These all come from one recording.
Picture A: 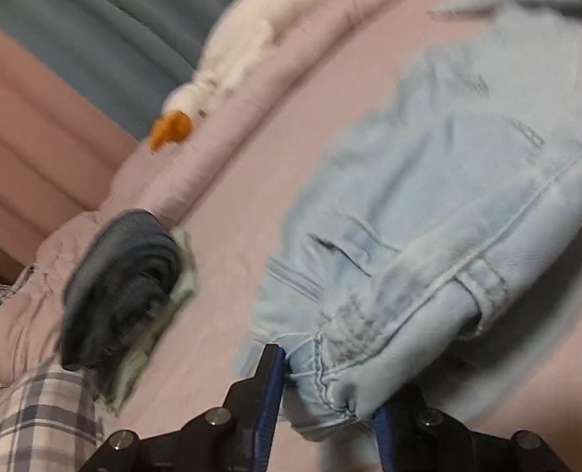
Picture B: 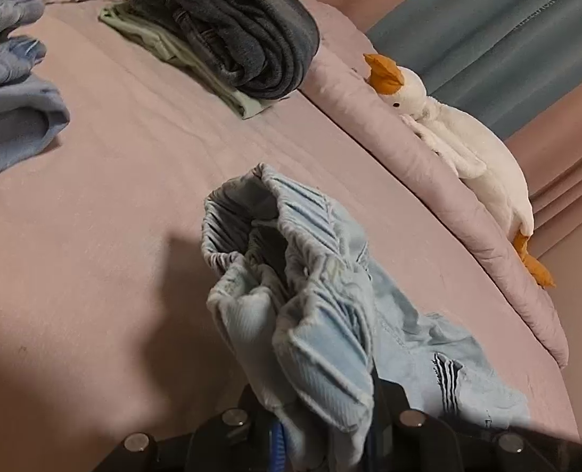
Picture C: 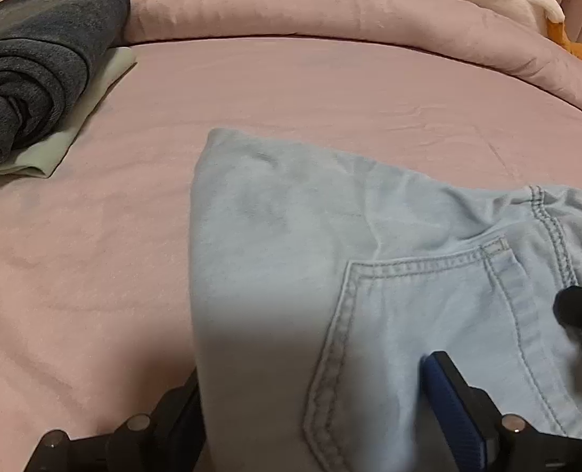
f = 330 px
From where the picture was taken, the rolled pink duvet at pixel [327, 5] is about 280mm away.
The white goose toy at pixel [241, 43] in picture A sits 633mm from the camera.
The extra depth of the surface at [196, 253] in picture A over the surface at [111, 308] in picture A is 95mm.
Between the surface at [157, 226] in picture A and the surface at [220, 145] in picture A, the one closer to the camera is the surface at [157, 226] in picture A.
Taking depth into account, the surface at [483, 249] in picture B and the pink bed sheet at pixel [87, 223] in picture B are 669mm apart.
